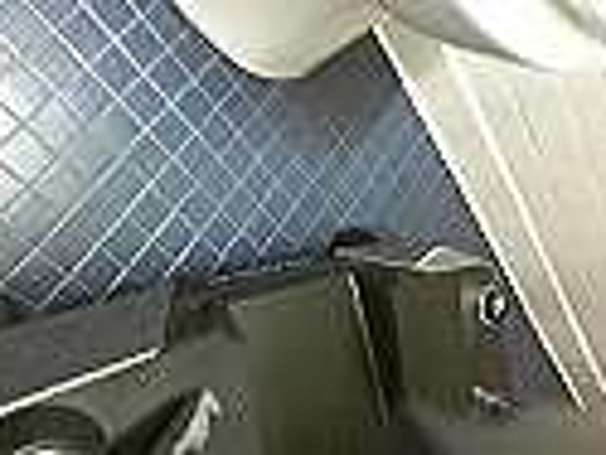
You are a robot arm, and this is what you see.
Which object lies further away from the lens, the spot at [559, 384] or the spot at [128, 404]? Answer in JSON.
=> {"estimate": "spot at [559, 384]"}
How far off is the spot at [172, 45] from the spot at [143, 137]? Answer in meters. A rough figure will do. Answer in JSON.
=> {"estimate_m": 0.14}
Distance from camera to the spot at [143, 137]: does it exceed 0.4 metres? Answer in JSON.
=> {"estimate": true}
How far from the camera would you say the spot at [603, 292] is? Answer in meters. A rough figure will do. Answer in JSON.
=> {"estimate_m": 0.97}
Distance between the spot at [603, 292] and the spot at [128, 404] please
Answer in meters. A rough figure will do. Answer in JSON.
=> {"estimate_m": 1.01}
